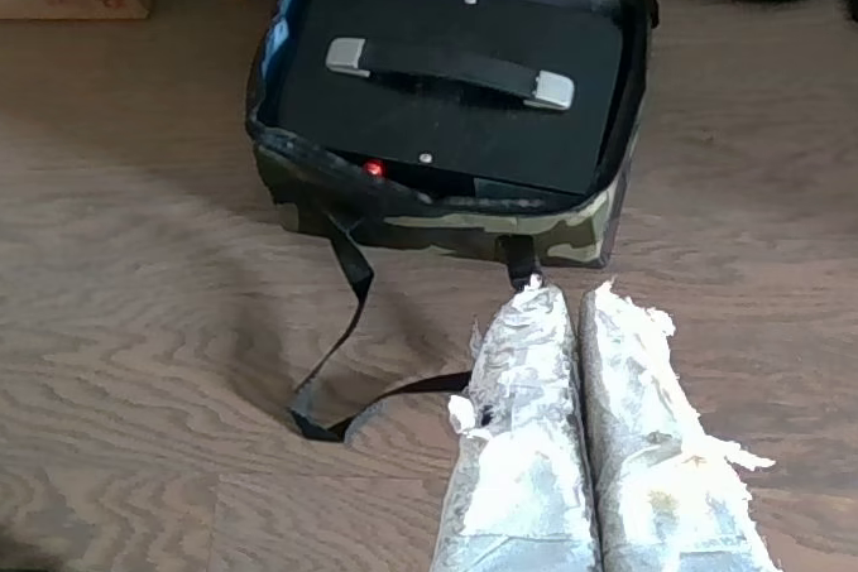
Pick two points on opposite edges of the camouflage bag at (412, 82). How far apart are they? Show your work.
Physical size ≈ 30.7 cm
Edge pixels: (250, 79), (646, 88)
Size in pixels = √((646 − 250)² + (88 − 79)²) = 396 px
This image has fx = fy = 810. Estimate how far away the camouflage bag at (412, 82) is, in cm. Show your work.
Distance from the camera = focal length × physical size ÷ size in pixels = 810 × 30.7 ÷ 396 = 62.8 cm
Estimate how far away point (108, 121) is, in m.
0.803
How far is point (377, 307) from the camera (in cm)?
74.0
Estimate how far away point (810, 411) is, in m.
0.704
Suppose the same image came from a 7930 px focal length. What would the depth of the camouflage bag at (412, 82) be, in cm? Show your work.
Distance from the camera = focal length × physical size ÷ size in pixels = 7930 × 30.7 ÷ 396 = 614.8 cm
